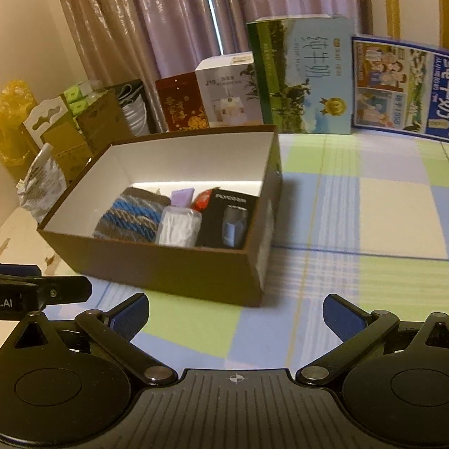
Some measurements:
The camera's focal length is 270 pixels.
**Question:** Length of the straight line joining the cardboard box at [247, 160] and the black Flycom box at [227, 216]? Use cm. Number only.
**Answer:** 13.8

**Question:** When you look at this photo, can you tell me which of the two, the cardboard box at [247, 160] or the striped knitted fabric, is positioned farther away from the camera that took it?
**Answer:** cardboard box

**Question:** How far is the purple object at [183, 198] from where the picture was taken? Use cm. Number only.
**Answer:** 46.6

